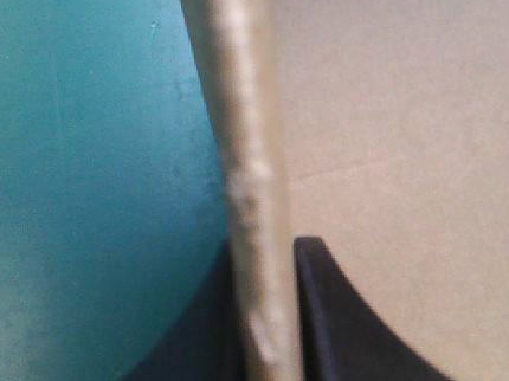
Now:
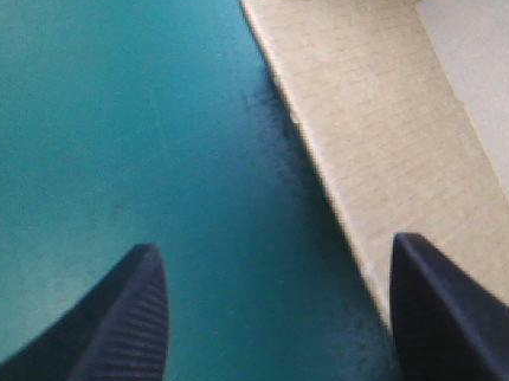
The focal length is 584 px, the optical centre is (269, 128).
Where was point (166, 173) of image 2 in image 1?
[59, 169]
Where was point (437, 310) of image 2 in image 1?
on the gripper
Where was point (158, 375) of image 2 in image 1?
on the gripper
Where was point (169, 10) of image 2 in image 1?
out of view
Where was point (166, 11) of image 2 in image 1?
out of view
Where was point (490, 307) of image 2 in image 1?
on the gripper
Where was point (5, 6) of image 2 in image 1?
out of view
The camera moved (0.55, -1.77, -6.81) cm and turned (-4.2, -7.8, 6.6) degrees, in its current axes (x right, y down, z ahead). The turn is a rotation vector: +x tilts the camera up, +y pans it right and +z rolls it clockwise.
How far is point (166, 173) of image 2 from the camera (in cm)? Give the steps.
Match in image 1: (59, 169)
Lens distortion: small
With the camera's turn undone = (59, 169) rotated by (4.2, 7.8, -6.6) degrees = (149, 144)
Parallax in y = 144 - 173 = -29 px
Pixels from centre = 144 - 128 = 16 px
Depth = (focal length × move down - pixels from centre × move ahead) / parallax = (584 × (-1.77) - 16 × (-6.81)) / (-29) = (-1033.68 - (-108.96)) / (-29) = -924.72 / (-29) = 31.9 cm
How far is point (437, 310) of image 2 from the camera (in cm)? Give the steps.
Match in image 1: it moves with the camera, so can't triangulate
Depth by eye ≈ 9.1 cm
